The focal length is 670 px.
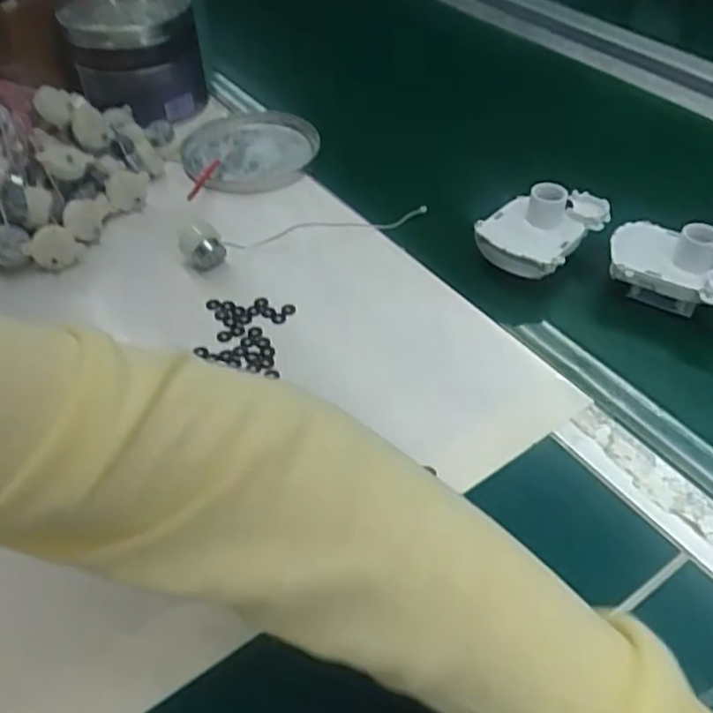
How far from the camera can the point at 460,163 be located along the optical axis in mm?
1394

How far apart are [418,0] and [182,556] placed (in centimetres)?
101.5

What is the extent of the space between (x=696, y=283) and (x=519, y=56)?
0.619m

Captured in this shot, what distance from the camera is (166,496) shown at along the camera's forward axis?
235mm

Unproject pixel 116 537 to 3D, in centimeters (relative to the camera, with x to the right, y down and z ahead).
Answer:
(-8.6, 6.5, 23.9)

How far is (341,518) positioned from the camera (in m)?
0.234

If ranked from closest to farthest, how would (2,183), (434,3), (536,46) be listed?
(2,183) → (536,46) → (434,3)

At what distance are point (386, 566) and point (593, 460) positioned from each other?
220 mm

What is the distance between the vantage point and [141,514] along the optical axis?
0.775 ft

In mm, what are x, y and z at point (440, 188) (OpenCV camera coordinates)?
(189, -377, 1492)

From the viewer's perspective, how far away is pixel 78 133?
56.2 cm

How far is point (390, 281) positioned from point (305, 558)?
299mm

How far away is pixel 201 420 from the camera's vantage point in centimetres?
23.6

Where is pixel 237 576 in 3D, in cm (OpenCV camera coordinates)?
(-4.2, 7.8, 23.7)

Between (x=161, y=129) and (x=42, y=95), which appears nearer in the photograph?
(x=42, y=95)

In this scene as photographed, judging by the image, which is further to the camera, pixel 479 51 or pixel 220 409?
pixel 479 51

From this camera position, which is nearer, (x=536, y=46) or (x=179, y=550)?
(x=179, y=550)

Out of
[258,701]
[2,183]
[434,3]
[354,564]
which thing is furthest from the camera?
[434,3]

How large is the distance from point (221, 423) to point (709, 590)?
27.6 cm

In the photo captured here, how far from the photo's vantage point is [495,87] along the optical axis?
43.76 inches

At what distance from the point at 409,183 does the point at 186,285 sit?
1149 mm

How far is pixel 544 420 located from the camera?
41.7 centimetres

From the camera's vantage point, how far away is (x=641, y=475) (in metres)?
0.395
